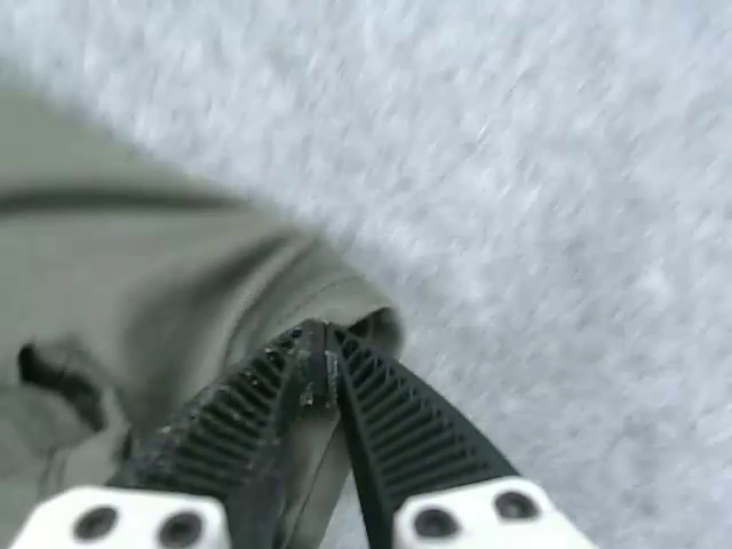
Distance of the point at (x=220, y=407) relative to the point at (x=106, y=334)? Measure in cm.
6.0 centimeters.
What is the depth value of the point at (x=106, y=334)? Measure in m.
0.141 meters.
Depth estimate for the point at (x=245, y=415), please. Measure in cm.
9.8 centimeters.
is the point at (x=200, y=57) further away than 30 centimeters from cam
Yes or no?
No.
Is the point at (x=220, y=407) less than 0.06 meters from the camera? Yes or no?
No.
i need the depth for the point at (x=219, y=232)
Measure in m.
0.147 meters.
